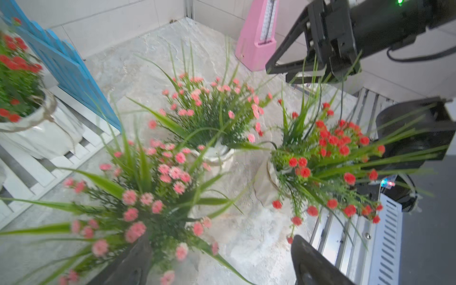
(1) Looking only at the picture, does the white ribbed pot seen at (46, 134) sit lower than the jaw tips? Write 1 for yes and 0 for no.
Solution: 0.
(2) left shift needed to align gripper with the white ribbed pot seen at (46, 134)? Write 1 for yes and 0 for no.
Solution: 1
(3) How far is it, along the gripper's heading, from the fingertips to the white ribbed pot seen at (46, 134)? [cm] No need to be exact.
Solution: 18 centimeters.
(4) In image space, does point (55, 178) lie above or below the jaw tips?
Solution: Above.
